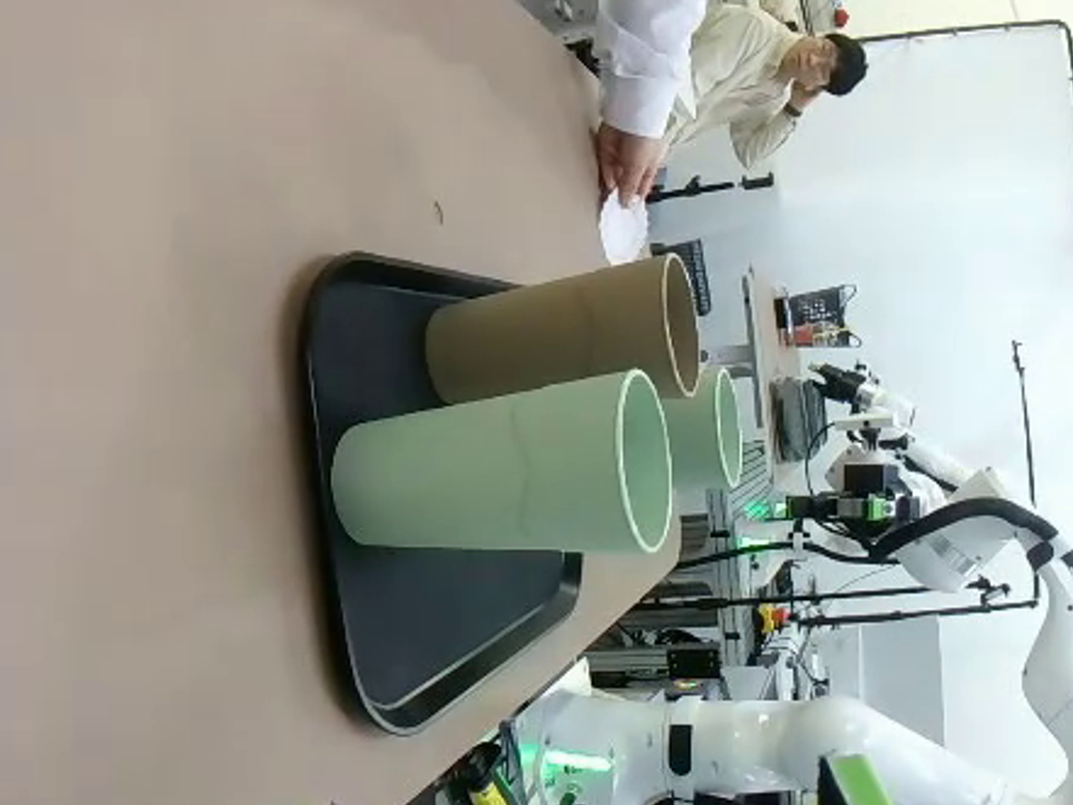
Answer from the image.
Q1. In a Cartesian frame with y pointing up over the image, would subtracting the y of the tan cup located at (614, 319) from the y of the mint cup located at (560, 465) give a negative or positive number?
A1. negative

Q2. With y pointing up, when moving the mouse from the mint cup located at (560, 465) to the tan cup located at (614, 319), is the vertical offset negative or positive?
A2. positive

